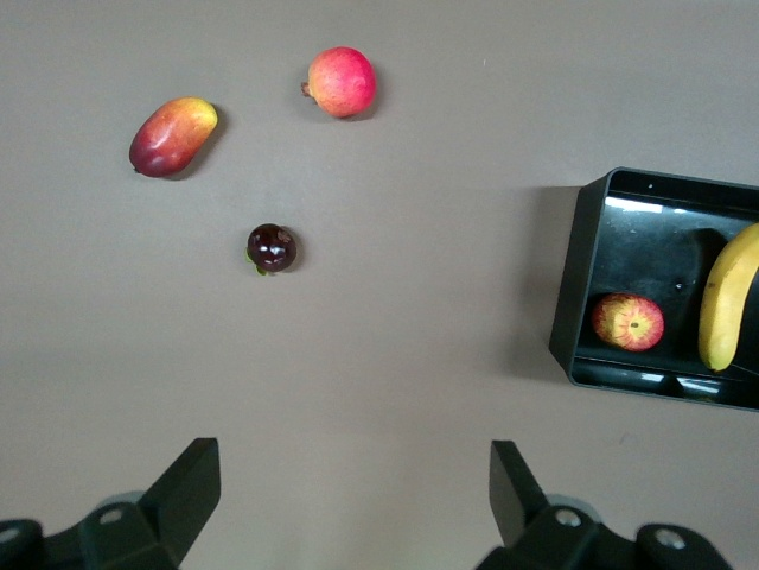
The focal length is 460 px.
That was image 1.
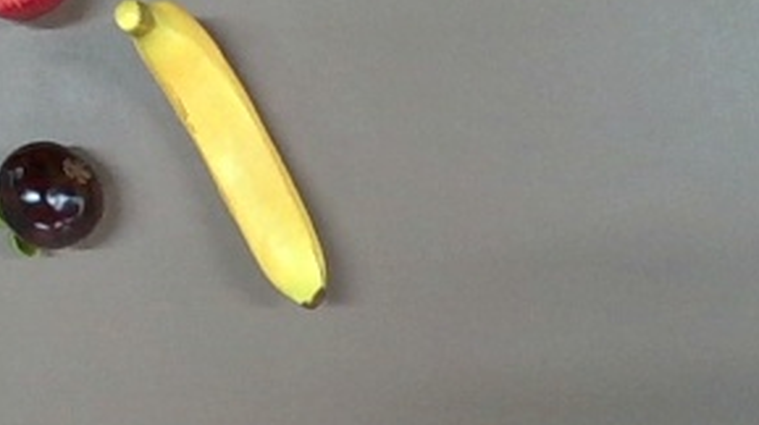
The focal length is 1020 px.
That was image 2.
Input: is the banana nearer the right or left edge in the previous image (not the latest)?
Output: Right
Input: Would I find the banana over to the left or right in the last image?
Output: Left
